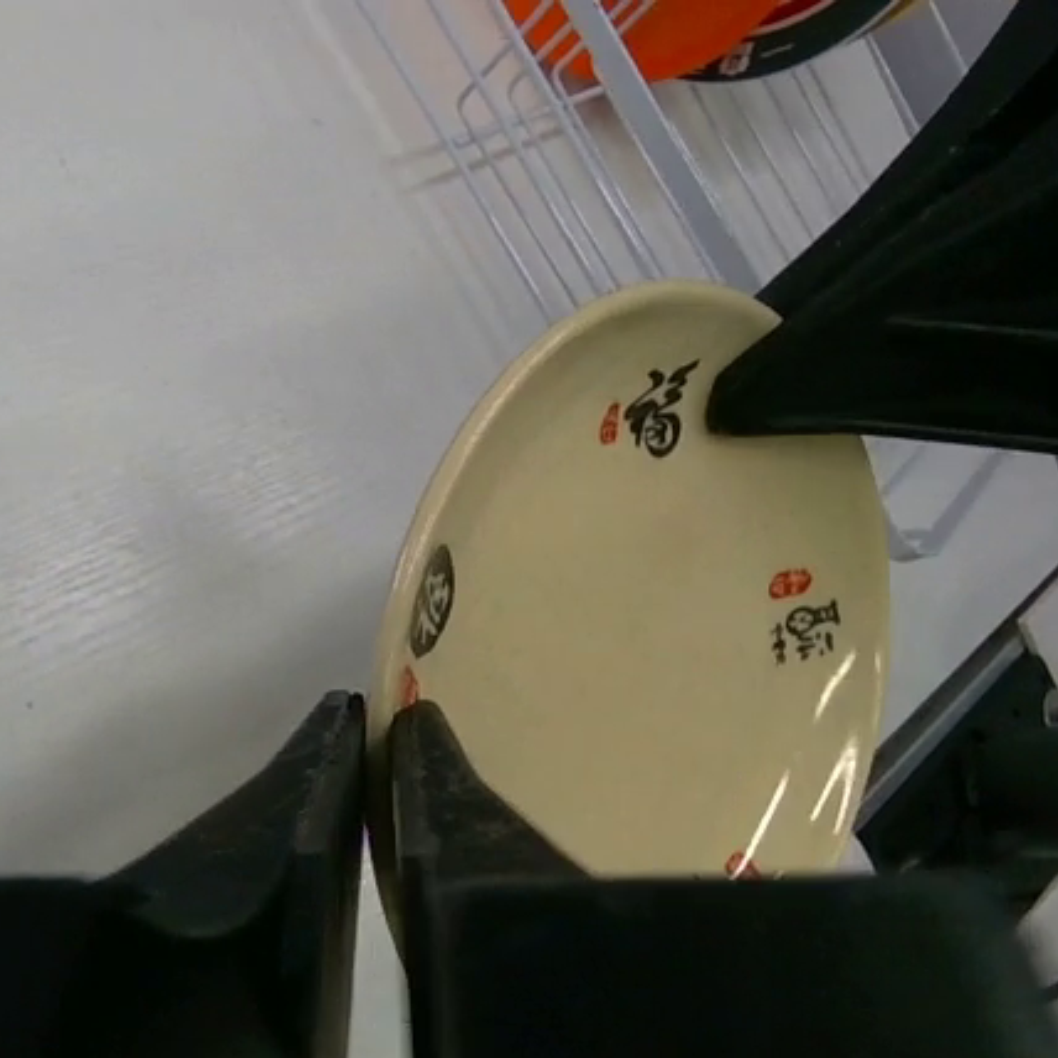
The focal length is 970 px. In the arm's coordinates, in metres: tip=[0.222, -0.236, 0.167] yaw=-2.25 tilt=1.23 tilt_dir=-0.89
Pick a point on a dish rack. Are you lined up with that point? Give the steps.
Dish rack: at (572, 191)
Spot straight below the gripper: (131, 795)
Offset right in the image ≈ 0.170 m
Offset up in the image ≈ 0.272 m
Image right, in the arm's axes = (cos(yaw), sin(yaw)) = (cos(-2.25), sin(-2.25)) = (-0.628, -0.778)
Image up, in the arm's axes = (-sin(yaw), cos(yaw)) = (0.778, -0.628)
Move = offset right * image right + offset up * image up = 0.170 * (-0.628, -0.778) + 0.272 * (0.778, -0.628) = (0.105, -0.303) m
Target = tip + move = (0.222, -0.236) + (0.105, -0.303) = (0.327, -0.539) m
Distance to move = sqrt(0.105^2 + (-0.303)^2) = 0.321 m
Lined up (within 0.02 m)? 0.321 >= 0.02, so no
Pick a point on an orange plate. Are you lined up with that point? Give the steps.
Orange plate: at (681, 35)
Spot straight below the gripper: (131, 795)
Offset right in the image ≈ 0.178 m
Offset up in the image ≈ 0.306 m
Image right, in the arm's axes = (cos(yaw), sin(yaw)) = (cos(-2.25), sin(-2.25)) = (-0.628, -0.778)
Image up, in the arm's axes = (-sin(yaw), cos(yaw)) = (0.778, -0.628)
Move = offset right * image right + offset up * image up = 0.178 * (-0.628, -0.778) + 0.306 * (0.778, -0.628) = (0.126, -0.331) m
Target = tip + move = (0.222, -0.236) + (0.126, -0.331) = (0.348, -0.567) m
Distance to move = sqrt(0.126^2 + (-0.331)^2) = 0.354 m
Lined up (within 0.02 m)? 0.354 >= 0.02, so no
